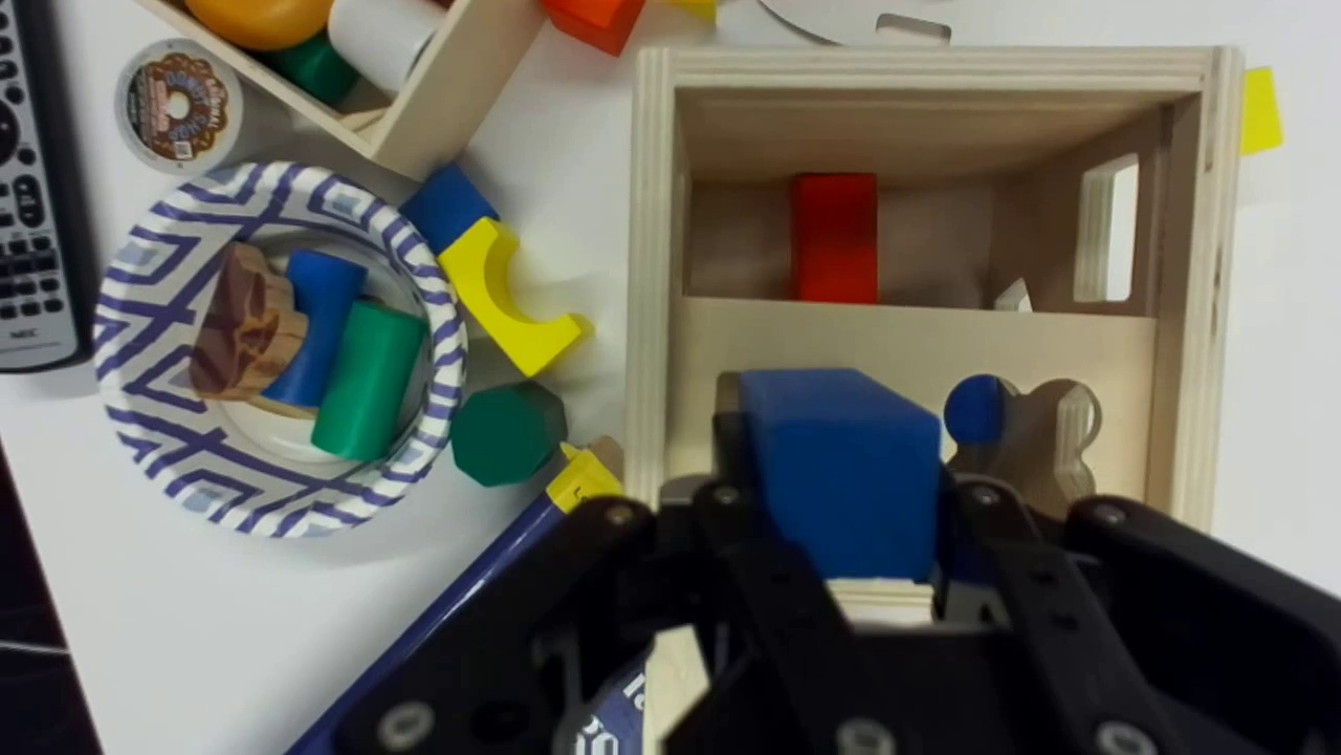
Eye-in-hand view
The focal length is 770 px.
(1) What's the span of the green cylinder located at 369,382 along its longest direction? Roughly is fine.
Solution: approx. 6cm
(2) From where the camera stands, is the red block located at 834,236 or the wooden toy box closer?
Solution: the wooden toy box
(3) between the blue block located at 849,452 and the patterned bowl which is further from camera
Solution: the patterned bowl
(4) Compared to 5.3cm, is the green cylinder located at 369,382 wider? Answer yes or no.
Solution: no
